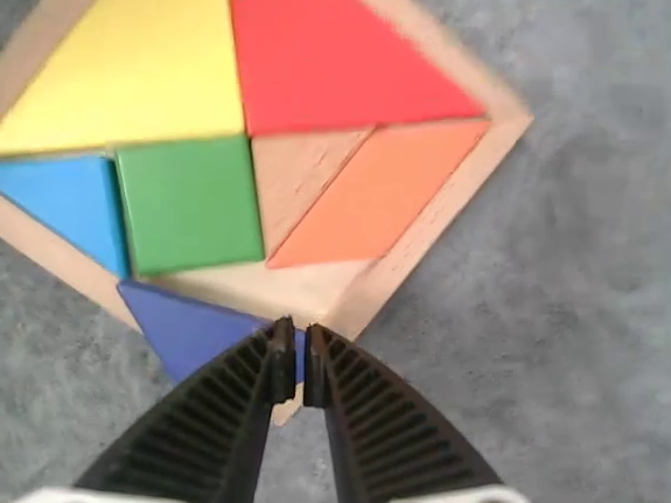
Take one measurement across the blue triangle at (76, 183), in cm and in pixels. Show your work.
True size ≈ 2.3 cm
Edge pixels: (47, 226), (97, 155)
Size in the image = sqrt((97 - 47)^2 + (226 - 155)^2) = 87 px
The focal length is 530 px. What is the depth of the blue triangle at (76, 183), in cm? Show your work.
Depth = focal length * true size / size in the image = 530 * 2.3 / 87 = 14.0 cm
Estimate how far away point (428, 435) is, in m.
0.09
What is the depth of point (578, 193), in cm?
16.9
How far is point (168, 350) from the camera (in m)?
0.14
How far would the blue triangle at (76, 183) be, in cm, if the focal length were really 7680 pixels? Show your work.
Depth = focal length * true size / size in the image = 7680 * 2.3 / 87 = 203.0 cm
